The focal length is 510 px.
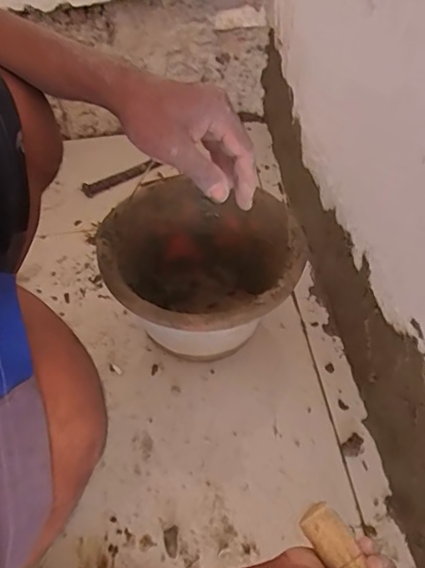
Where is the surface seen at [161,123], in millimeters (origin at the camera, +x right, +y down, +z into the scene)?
(-40, -125, 401)

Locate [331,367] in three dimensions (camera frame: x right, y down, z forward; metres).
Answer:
(0.162, 0.114, 0.694)

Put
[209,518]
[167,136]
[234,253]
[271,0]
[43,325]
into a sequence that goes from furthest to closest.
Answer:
[271,0]
[234,253]
[209,518]
[167,136]
[43,325]

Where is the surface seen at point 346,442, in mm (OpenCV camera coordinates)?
(164, 195, 624)

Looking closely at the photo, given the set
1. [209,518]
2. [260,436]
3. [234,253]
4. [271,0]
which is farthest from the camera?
[271,0]

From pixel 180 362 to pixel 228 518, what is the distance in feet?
0.709

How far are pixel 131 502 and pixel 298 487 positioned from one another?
0.196m

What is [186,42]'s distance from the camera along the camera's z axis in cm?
98.1

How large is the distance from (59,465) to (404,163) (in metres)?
0.401

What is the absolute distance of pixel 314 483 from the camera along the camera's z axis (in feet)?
1.960

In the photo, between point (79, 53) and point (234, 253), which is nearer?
point (79, 53)

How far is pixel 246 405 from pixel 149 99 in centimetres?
41.0

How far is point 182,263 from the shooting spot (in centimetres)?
81.4

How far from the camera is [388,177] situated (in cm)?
52.1

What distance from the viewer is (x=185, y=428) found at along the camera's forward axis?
2.118 ft

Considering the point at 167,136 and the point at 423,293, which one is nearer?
the point at 167,136

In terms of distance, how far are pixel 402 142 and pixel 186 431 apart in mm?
414

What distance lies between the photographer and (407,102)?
19.20 inches

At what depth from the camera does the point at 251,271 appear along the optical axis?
76.3 centimetres

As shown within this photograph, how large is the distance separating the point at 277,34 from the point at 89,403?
2.700ft

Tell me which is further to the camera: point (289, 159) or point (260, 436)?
point (289, 159)

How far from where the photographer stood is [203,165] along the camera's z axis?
419 mm

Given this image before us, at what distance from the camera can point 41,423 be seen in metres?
0.245
